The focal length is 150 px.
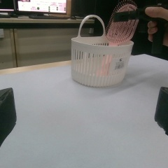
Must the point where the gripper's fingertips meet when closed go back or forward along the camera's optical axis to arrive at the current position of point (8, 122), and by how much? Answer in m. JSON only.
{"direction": "back", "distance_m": 0.031}

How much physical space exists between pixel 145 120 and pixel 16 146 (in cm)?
20.9

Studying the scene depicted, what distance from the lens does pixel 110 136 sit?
0.229 m

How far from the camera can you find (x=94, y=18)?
1579mm

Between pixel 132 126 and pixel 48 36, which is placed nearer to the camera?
pixel 132 126

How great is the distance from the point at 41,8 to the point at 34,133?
1762 mm

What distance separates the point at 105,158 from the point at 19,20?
1.351 meters

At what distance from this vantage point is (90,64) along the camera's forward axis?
340mm

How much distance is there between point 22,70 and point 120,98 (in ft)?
1.022

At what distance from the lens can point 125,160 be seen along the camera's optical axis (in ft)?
0.637

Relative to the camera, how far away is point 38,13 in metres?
1.674

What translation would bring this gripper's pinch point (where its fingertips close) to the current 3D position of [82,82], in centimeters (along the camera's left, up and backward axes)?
(0.4, 1.0, -25.5)

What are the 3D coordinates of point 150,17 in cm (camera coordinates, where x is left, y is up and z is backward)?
(-15.5, 15.5, -36.9)

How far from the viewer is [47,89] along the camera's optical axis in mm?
336

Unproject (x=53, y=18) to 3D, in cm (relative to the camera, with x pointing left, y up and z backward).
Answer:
(32.1, 68.6, -156.6)

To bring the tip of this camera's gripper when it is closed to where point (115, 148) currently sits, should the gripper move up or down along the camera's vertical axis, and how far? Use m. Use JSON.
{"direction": "down", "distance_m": 0.079}

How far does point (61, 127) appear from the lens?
23.3cm

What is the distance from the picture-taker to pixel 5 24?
119.2cm

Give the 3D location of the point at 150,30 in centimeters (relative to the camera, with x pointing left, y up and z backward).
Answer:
(-16.1, 13.1, -38.7)

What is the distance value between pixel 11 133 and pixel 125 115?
190 mm

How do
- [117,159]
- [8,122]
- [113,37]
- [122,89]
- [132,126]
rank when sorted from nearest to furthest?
1. [8,122]
2. [117,159]
3. [132,126]
4. [122,89]
5. [113,37]

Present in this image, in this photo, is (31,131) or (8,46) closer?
(31,131)

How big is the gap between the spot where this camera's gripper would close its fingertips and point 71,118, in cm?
15.2

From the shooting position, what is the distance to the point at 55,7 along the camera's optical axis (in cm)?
174.8

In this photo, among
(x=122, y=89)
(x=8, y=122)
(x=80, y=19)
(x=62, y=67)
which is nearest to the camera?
(x=8, y=122)

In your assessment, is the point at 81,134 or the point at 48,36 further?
the point at 48,36

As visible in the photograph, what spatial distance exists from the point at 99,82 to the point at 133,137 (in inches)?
6.10
